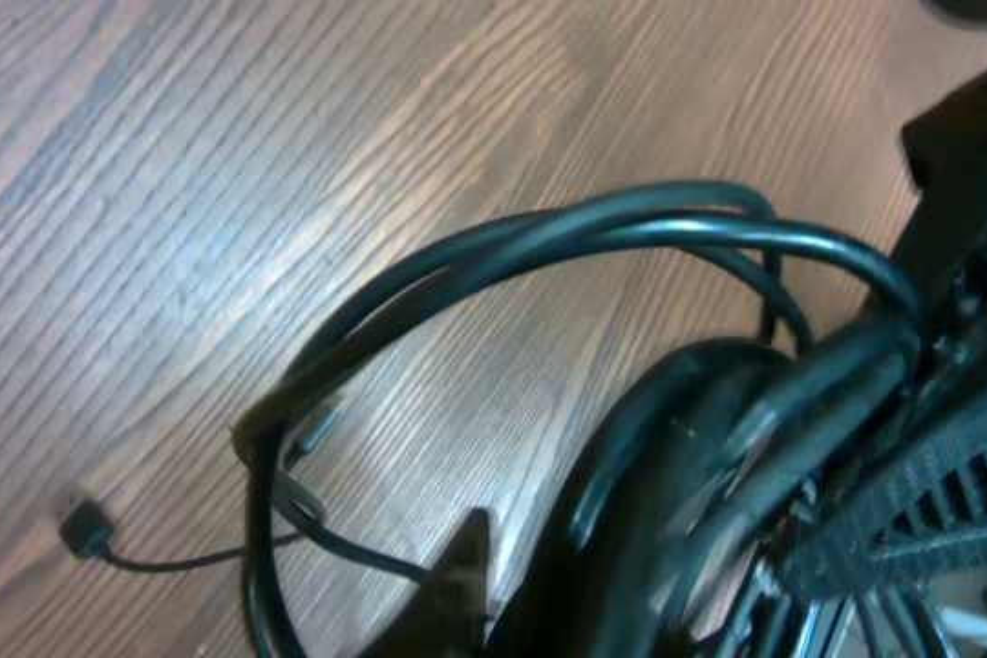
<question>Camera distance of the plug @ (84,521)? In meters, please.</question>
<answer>0.241</answer>
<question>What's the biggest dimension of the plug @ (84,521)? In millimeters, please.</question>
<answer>26</answer>
